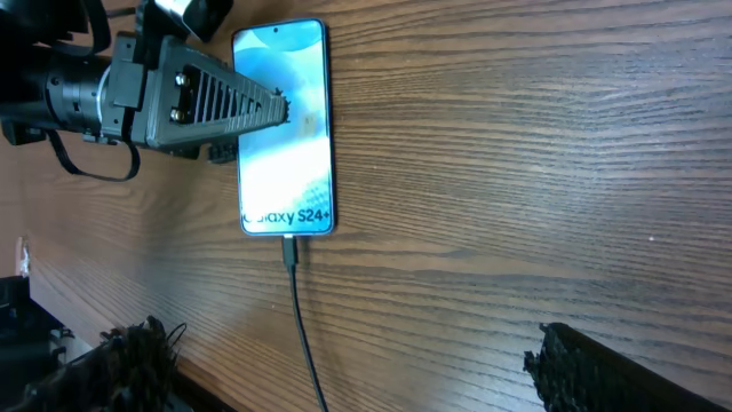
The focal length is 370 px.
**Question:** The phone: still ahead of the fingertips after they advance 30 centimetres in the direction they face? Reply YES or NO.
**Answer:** NO.

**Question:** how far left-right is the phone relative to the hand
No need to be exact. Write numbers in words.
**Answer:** Left: six centimetres.

